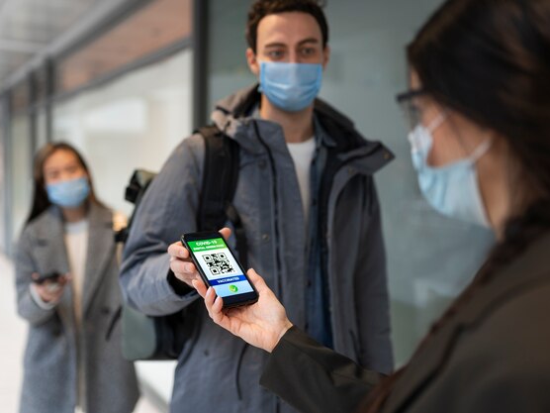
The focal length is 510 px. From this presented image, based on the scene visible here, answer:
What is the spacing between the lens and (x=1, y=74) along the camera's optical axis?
295 inches

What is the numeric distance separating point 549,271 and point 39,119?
7421 millimetres

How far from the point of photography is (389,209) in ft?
6.73

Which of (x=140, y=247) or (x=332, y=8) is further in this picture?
(x=332, y=8)

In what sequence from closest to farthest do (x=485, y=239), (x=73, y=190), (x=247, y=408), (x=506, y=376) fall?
(x=506, y=376) → (x=247, y=408) → (x=485, y=239) → (x=73, y=190)

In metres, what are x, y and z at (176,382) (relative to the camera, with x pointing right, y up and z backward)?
(-0.26, -0.46, -1.34)

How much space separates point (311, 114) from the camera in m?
1.50

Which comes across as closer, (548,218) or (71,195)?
(548,218)

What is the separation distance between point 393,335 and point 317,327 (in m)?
0.80

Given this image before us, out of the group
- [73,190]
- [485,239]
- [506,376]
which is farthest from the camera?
[73,190]

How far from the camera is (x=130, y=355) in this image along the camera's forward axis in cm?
146

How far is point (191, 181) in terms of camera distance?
1.31m

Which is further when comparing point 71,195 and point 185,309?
point 71,195

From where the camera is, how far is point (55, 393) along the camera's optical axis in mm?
1880

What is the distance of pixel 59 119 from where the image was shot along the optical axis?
586 centimetres

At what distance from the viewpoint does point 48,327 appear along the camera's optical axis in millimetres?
1918

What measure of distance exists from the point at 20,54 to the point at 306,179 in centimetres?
592

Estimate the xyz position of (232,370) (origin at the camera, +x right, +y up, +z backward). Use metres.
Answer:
(-0.11, -0.41, -1.28)

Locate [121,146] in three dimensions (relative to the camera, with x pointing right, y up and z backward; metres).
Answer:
(-1.24, 0.49, -4.07)

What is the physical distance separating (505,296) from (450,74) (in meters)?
0.27

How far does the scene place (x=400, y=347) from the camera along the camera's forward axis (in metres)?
2.05

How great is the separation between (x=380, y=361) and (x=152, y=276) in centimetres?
72

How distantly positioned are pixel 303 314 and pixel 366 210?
0.36m
